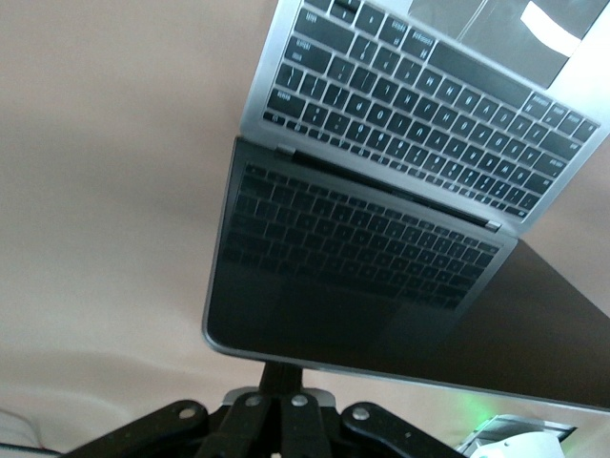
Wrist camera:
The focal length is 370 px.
How much larger is the depth of pixel (28, 143) than that of pixel (258, 291)?
=> About 9.7 centimeters
pixel (492, 90) further than 13 centimeters from cam
Reply YES or NO.
=> YES
Who is nearer to the camera, pixel (17, 237) or pixel (240, 372)?
=> Pixel (17, 237)
Which sits closer to the camera, pixel (289, 163) or pixel (310, 222), in this frame?
=> Pixel (310, 222)
distance pixel (289, 163) and pixel (310, 222)
=> About 7.0 centimeters
